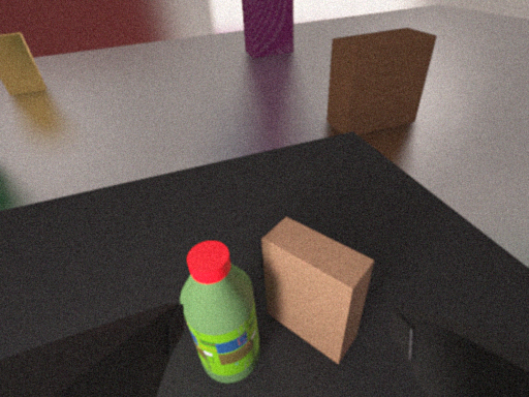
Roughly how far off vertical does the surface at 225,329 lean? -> 0°.
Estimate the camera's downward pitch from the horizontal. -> 38°.
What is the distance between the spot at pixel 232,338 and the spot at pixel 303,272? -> 8 centimetres.
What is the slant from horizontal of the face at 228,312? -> 61°.
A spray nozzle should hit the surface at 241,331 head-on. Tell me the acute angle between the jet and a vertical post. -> 90°.
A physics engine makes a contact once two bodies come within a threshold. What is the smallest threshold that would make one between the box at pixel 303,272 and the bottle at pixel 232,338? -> 3 centimetres.
